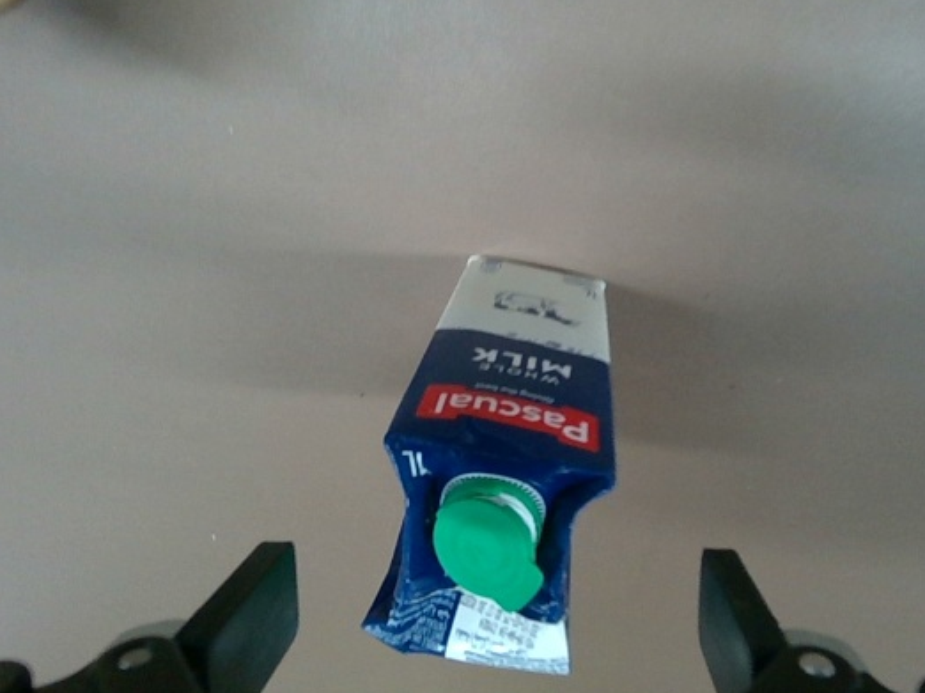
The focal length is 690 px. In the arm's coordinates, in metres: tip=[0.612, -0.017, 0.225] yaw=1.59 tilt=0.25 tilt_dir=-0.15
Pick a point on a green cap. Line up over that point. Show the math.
Green cap: at (491, 514)
Where the gripper would land: (509, 520)
Error right in the picture ~ -0.005 m
Error up in the picture ~ 0.002 m
Picture right, in the arm's axes = (cos(yaw), sin(yaw)) = (cos(1.59), sin(1.59)) = (-0.019, 1.000)
Picture up, in the arm's axes = (-sin(yaw), cos(yaw)) = (-1.000, -0.019)
Move = error right * picture right + error up * picture up = -0.005 * (-0.019, 1.000) + 0.002 * (-1.000, -0.019) = (-0.002, -0.005) m
Target = tip + move = (0.612, -0.017) + (-0.002, -0.005) = (0.610, -0.022) m
Length of the move = sqrt((-0.002)**2 + (-0.005)**2) = 0.005 m
Lined up to begin with (within 0.02 m)? 0.005 < 0.02, so yes
